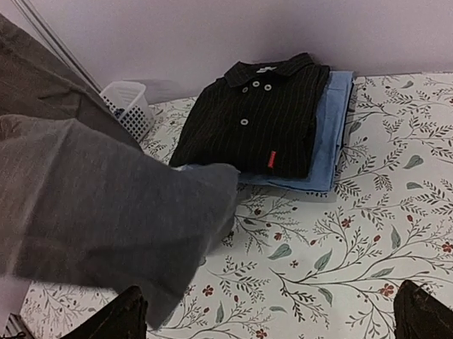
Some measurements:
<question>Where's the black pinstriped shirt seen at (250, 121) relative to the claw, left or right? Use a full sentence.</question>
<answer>With respect to the fingers, the black pinstriped shirt seen at (250, 121) is located on the left.</answer>
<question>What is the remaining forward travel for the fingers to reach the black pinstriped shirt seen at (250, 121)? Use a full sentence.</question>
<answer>Projected onto the approach axis, the distance from the fingertips to the black pinstriped shirt seen at (250, 121) comes to 347 millimeters.</answer>
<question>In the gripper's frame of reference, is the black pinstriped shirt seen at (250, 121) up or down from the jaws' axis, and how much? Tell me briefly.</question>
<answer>Move 51 millimeters down.</answer>
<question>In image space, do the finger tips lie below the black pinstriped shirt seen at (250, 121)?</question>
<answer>Yes.</answer>
